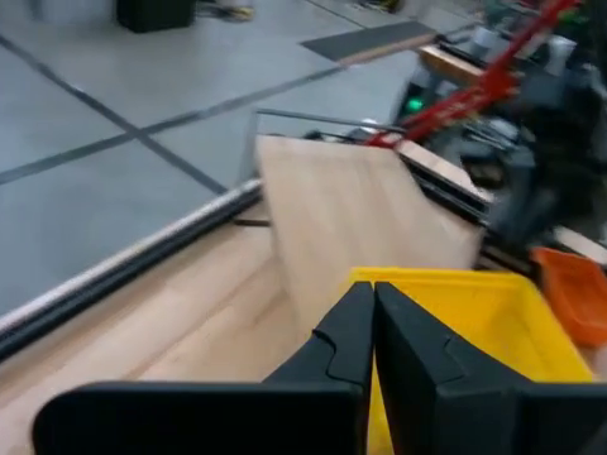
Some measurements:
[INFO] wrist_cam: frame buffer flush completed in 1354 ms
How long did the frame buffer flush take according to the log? 1354 ms
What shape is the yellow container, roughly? Roughly rectangular with rounded corners
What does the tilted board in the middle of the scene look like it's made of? It looks like it's made of pale wood.
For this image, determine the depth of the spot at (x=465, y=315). 0.31 metres.
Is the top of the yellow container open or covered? Open
